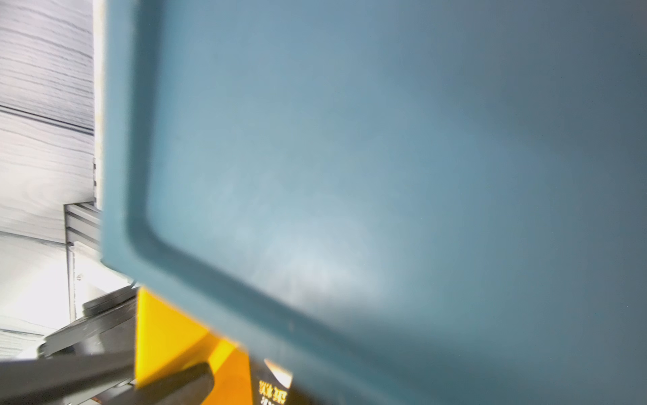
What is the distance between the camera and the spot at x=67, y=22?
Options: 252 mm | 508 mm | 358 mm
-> 358 mm
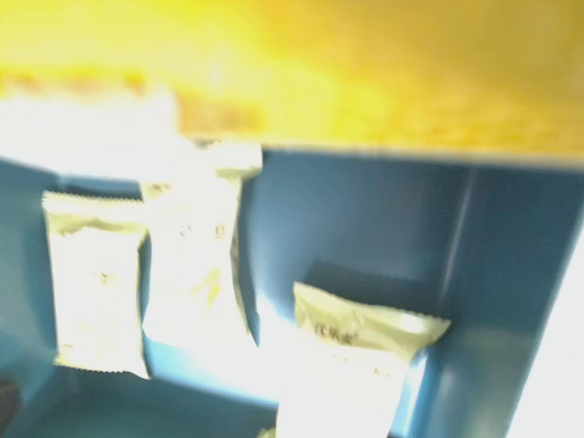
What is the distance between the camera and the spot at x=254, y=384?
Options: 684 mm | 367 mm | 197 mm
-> 197 mm
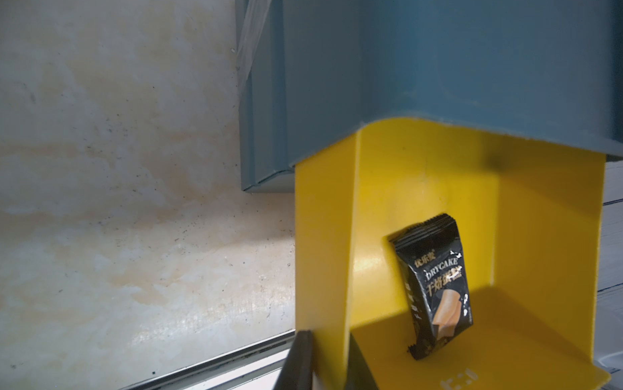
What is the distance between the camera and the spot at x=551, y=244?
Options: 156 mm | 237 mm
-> 156 mm
